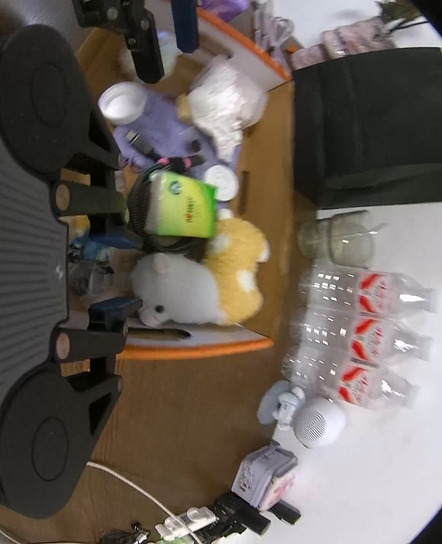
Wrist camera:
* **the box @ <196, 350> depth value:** 18.0 cm
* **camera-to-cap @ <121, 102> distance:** 17.5 cm
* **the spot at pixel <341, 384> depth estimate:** 27.9 cm
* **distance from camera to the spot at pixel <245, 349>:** 20.9 cm
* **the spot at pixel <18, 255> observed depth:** 4.2 cm
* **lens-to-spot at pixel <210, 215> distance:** 22.2 cm
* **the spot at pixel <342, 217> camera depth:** 33.0 cm
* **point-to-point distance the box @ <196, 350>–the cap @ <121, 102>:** 21.3 cm
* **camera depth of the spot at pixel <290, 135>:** 24.5 cm
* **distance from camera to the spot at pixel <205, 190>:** 21.3 cm
